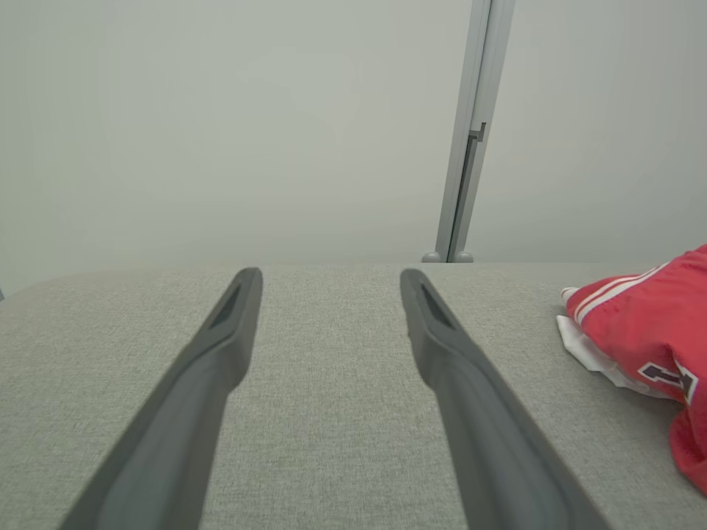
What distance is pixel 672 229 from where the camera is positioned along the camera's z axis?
0.767 meters

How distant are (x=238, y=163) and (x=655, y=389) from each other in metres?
0.639

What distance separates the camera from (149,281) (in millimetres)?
410

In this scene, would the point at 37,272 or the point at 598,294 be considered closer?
the point at 598,294

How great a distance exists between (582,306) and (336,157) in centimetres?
47.7

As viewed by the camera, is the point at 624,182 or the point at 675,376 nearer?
the point at 675,376

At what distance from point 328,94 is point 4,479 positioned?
605mm

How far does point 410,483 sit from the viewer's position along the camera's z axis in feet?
0.672

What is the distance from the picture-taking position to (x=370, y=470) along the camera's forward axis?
21.0 cm

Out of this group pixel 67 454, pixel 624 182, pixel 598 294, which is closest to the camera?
pixel 67 454

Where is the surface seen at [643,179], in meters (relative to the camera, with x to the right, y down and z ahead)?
(0.572, -0.170, 0.711)

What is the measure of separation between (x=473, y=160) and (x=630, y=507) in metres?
0.592

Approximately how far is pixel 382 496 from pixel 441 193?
23.14 inches

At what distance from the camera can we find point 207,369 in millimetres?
69

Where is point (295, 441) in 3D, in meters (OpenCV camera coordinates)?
(-0.036, 0.110, 0.225)

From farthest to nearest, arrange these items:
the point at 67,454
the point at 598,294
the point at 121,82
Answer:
1. the point at 121,82
2. the point at 598,294
3. the point at 67,454

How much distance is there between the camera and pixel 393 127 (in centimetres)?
63.6

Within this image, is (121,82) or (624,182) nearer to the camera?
(121,82)

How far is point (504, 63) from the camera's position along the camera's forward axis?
0.601 meters

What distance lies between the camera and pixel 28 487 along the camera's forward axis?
0.193 metres

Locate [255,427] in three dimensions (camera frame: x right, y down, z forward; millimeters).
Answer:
(-64, 105, 232)

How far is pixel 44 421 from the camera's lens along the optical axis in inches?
9.11

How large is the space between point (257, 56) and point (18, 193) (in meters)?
0.530
